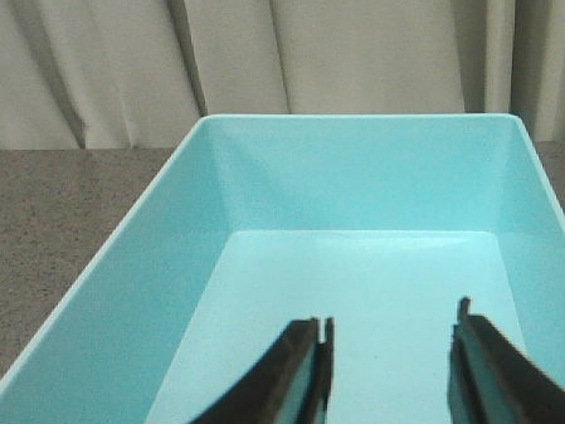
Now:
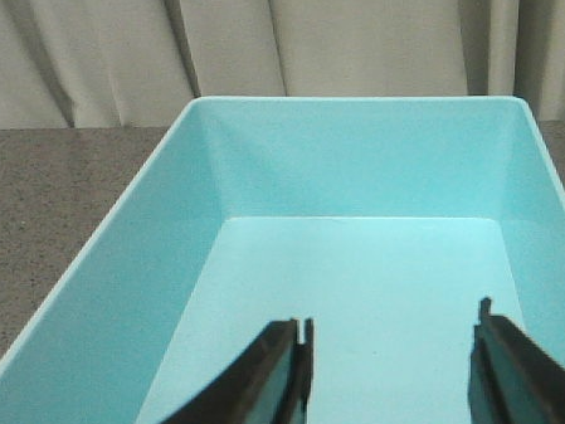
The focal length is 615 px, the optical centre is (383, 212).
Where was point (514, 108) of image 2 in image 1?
[509, 126]
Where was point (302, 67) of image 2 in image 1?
[306, 88]
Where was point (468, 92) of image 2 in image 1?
[466, 107]
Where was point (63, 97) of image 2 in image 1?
[74, 118]
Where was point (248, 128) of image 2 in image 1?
[254, 145]
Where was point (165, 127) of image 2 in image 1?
[174, 147]
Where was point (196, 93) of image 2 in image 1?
[203, 114]
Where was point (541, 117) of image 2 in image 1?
[537, 136]
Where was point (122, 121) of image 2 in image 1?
[132, 142]
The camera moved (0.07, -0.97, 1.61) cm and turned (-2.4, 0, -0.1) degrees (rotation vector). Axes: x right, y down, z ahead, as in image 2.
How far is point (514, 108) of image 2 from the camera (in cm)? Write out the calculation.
In image 1: (509, 126)
Lens distortion: small
Without the rotation = (509, 126) rotated by (2.4, 0, 0.1) degrees = (510, 100)
Disparity in y = 100 - 108 = -8 px, too small to triangulate
Depth by eye: about 43.2 cm
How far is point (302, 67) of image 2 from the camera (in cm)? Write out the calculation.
In image 1: (306, 88)
Lens distortion: small
Without the rotation = (306, 88) rotated by (2.4, 0, 0.1) degrees = (306, 61)
Disparity in y = 61 - 67 = -6 px, too small to triangulate
Depth by eye: about 62.2 cm
